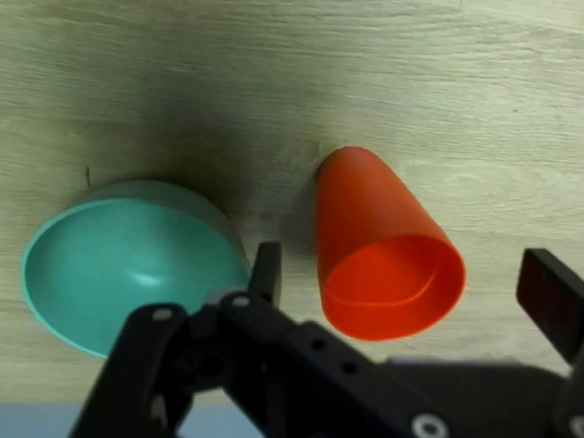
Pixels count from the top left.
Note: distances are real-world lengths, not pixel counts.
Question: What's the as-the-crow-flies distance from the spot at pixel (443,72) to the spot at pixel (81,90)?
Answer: 9.6 inches.

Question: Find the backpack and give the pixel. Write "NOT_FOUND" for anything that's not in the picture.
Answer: NOT_FOUND

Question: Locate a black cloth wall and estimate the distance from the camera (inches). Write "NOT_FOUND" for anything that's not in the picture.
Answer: NOT_FOUND

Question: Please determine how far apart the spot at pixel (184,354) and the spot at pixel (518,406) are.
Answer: 2.9 inches.

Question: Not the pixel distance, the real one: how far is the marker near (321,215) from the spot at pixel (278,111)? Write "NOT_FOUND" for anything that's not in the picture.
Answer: NOT_FOUND

